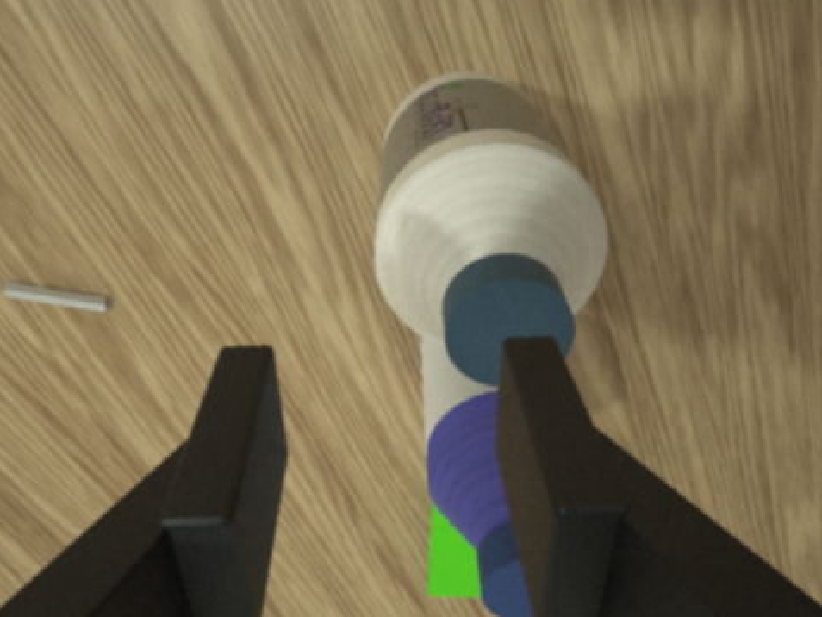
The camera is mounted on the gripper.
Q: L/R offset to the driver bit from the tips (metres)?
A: Around 0.147 meters left.
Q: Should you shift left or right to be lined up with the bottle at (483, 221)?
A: Right, no doubt.
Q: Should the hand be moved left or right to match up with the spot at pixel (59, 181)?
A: Left!
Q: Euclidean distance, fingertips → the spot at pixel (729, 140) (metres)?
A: I estimate 0.220 meters.
